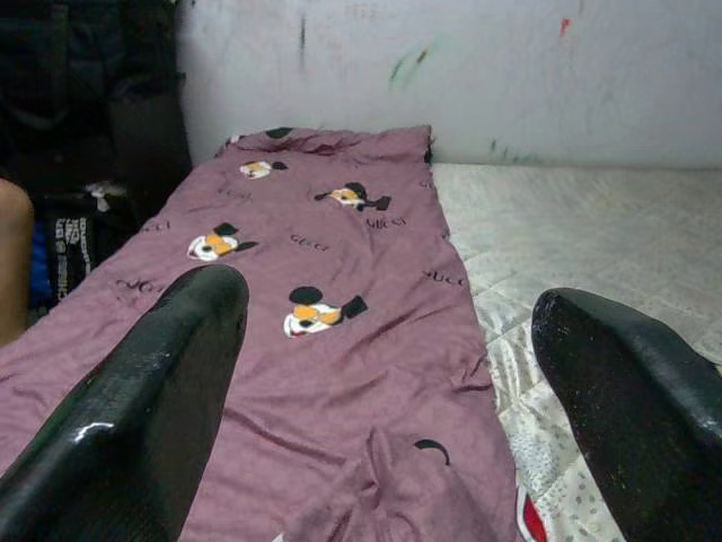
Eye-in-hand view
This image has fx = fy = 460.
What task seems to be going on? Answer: The gripper seems to be about to handle the purple cloth, perhaps to fold or straighten it.
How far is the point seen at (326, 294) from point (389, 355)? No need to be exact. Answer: roughly 7 in
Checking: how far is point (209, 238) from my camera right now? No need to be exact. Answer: roughly 37 in
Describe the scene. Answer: A purple cloth with cartoon faces and lettering is spread over a pale quilted surface, next to a white wall with a few coloured marks. Dark bags or similar items are piled at the left, where a bit of bare skin also shows at the edge. Two black gripper fingers reach in from the lower left and right.
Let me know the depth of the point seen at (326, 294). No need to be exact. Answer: roughly 31 in
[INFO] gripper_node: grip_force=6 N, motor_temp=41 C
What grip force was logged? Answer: The logged grip force was 6 N.
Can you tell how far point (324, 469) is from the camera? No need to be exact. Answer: roughly 19 in
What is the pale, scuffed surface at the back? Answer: A white wall
